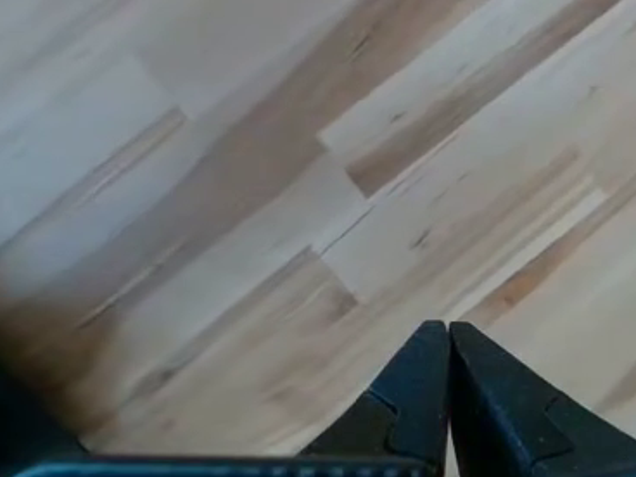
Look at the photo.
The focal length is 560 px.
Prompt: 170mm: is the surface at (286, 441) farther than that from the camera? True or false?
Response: True.

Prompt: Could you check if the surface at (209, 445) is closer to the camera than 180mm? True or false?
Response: False.

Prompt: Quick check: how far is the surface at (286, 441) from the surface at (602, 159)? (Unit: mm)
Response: 248mm.

